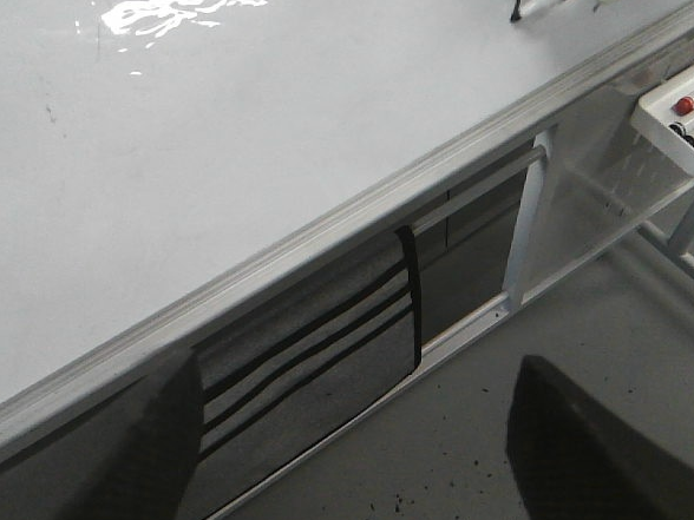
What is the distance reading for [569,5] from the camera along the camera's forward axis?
33.5cm

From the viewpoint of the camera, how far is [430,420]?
3.538 feet

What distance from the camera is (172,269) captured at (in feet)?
0.975

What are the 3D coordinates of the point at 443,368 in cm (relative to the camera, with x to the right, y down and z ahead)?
(18.5, 20.8, 112.7)

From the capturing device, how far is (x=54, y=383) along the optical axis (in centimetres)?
29.4

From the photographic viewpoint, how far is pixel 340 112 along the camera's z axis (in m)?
0.304

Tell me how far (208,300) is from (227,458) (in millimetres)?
264

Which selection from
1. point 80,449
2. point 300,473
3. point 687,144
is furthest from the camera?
point 300,473

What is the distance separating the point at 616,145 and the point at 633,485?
21.56 inches

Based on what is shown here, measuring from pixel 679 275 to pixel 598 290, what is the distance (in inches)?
6.40

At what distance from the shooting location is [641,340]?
3.643 feet

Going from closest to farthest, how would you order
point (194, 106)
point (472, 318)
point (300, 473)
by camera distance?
point (194, 106)
point (472, 318)
point (300, 473)

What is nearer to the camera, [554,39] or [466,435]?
[554,39]

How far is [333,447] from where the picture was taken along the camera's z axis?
1072 millimetres

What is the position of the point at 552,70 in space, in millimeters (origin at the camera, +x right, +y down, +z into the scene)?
(125, -115, 346)

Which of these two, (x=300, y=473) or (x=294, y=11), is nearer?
(x=294, y=11)

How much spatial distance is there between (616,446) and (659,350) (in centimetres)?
116.0

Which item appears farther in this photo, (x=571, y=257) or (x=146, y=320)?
(x=571, y=257)

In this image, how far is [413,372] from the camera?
69.4cm

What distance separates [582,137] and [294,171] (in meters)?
0.306

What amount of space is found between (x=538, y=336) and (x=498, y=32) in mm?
906

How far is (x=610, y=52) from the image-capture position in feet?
1.174

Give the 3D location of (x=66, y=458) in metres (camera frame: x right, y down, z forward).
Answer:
(-0.035, 0.025, 0.076)
